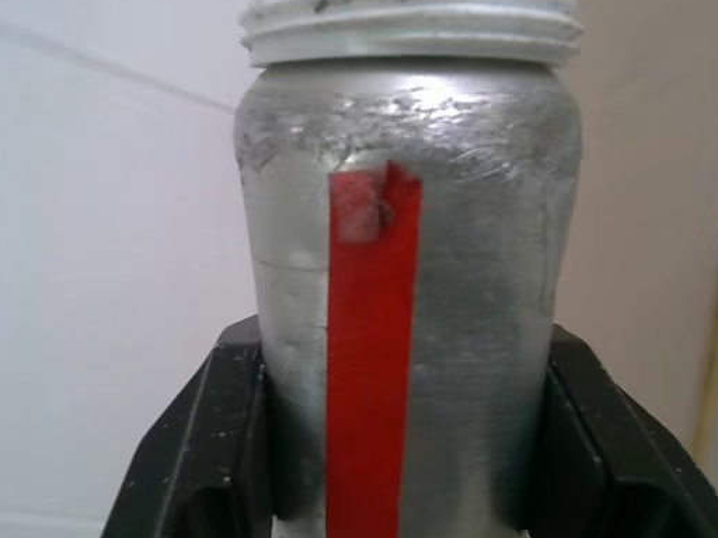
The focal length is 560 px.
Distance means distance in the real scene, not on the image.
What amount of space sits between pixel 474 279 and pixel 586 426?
22 mm

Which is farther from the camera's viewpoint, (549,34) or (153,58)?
(153,58)

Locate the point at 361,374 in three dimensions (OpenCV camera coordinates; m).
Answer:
(0.000, 0.012, 0.062)

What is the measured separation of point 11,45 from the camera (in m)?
0.433

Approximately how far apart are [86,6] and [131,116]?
0.097 metres

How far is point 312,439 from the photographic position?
0.069m

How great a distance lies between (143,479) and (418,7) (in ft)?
0.191

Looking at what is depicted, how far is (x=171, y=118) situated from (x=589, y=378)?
0.480 m

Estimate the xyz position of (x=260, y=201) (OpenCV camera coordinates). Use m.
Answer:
(-0.012, -0.008, 0.066)

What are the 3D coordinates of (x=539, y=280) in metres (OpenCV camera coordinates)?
(0.021, 0.001, 0.066)

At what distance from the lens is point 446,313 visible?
0.062 metres

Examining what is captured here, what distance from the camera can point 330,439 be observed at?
0.064 meters

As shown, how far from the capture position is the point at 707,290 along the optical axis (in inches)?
7.50

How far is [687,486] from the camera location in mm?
60

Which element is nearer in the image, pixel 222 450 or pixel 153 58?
pixel 222 450

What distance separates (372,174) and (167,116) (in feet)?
1.556

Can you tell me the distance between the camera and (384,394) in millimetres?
63

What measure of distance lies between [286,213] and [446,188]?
0.059 feet

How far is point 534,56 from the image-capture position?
0.206 feet

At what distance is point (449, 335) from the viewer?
6.2cm
